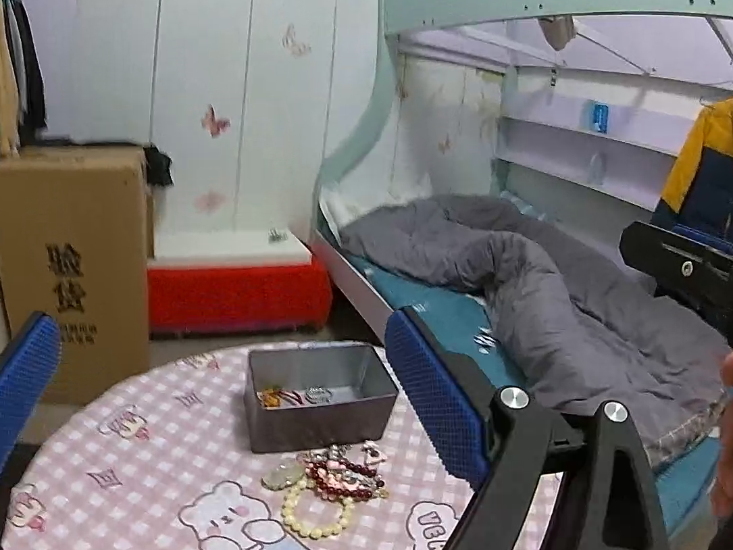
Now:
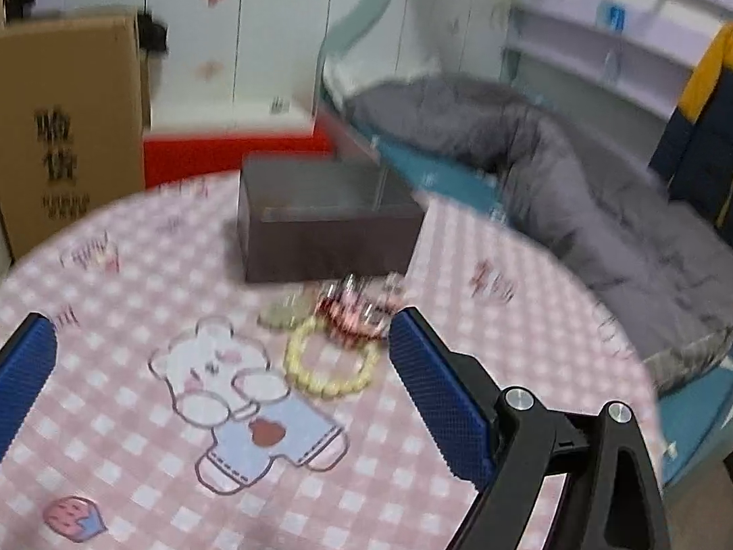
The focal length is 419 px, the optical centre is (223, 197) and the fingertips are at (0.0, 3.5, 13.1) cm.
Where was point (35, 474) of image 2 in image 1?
out of view
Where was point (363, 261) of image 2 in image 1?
[346, 431]
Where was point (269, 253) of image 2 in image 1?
[270, 428]
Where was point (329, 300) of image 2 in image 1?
[316, 466]
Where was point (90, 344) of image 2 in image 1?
[131, 500]
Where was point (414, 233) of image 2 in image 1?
[390, 404]
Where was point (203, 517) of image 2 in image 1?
out of view
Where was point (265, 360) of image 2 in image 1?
[267, 512]
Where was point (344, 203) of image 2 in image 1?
[332, 383]
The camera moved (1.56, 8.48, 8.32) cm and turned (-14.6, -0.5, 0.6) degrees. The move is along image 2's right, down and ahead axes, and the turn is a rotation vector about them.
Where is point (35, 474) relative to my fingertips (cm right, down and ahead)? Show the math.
Match in image 1: out of view, so can't triangulate
Depth by eye ≈ 17.4 cm
Right of the camera ≈ -10.3 cm
Down from the camera ≈ 15.2 cm
Offset = (right, down, depth) - fingertips = (-10.3, 15.2, 17.4) - (0.0, 3.5, 13.1) = (-10.3, 11.7, 4.3) cm
Between the fingers? no
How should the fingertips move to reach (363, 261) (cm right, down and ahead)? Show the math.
Match in image 1: (346, 431)
Lens distortion: too large to triangulate
Depth by eye ≈ 32.0 cm
Right of the camera ≈ 11.2 cm
Down from the camera ≈ 5.2 cm
Offset = (right, down, depth) - fingertips = (11.2, 5.2, 32.0) - (0.0, 3.5, 13.1) = (11.2, 1.7, 18.9) cm
Between the fingers? no
